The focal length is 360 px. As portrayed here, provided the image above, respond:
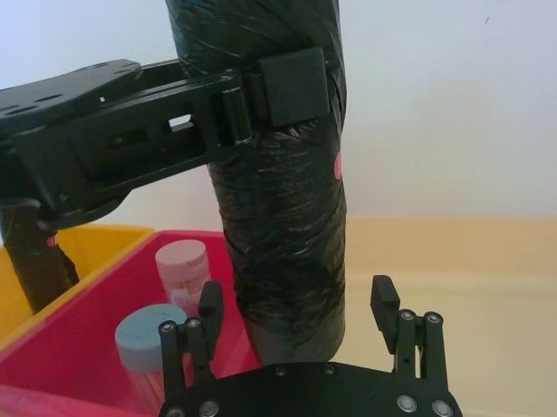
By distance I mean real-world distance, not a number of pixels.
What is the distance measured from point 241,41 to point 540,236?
41.0 centimetres

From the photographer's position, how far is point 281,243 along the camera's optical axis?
0.122m

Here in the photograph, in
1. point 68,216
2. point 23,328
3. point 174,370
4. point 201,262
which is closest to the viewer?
point 68,216

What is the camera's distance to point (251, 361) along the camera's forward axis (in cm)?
24.8

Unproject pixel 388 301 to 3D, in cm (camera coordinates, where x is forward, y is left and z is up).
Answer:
(14.2, -4.5, -3.8)

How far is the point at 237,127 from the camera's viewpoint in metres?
0.104

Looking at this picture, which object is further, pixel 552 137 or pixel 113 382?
pixel 552 137

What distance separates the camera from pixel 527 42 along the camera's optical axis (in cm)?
34.2

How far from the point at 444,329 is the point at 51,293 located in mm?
420

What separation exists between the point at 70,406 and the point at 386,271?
0.340 m

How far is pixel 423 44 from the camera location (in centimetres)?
35.9

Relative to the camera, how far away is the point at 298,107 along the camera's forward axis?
0.326 ft

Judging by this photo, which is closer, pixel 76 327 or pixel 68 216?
pixel 68 216

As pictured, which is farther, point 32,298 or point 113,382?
point 32,298

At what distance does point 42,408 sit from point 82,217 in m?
0.194

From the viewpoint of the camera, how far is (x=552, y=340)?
1.068ft

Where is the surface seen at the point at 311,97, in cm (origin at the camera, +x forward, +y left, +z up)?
(10.0, -0.9, 3.1)

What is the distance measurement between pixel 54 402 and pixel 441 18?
447mm

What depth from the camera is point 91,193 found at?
3.60 inches

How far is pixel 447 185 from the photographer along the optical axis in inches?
16.21

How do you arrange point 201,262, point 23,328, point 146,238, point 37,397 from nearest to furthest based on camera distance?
point 37,397
point 23,328
point 201,262
point 146,238

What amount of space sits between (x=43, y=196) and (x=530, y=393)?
1.185 feet

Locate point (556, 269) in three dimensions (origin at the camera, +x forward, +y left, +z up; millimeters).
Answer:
(386, -308, -67)
